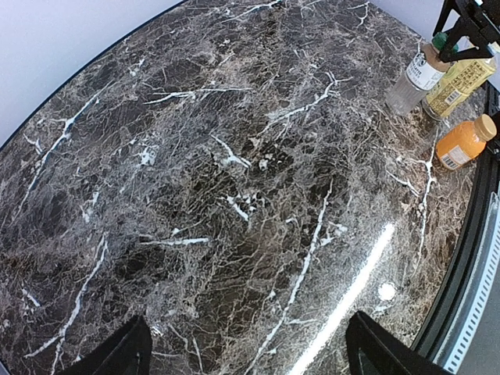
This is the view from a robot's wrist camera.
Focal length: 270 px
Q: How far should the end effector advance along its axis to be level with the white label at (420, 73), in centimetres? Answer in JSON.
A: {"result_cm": 30.1}
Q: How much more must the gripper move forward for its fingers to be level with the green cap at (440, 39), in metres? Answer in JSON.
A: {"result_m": 0.263}
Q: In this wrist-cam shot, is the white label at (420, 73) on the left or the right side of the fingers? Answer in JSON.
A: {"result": "right"}
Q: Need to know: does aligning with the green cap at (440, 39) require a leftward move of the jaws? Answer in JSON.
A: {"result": false}
